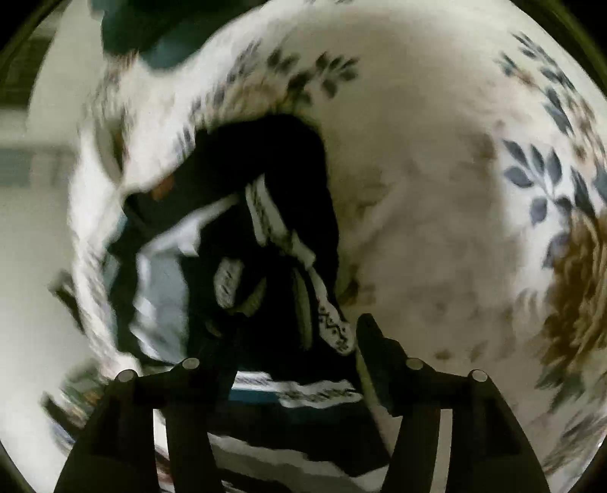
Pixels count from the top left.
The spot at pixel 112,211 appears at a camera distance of 0.374 m.
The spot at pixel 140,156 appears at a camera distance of 0.312 m.
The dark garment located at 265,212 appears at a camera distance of 0.205 m.
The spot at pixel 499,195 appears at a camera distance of 0.125 m.
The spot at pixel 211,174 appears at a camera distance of 0.235 m.
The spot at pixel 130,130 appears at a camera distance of 0.334 m.
